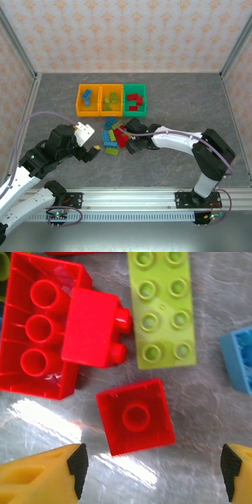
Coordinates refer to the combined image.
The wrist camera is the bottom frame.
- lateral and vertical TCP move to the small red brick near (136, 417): 9 millimetres left; 9 millimetres up
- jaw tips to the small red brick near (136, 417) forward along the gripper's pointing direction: 15 millimetres
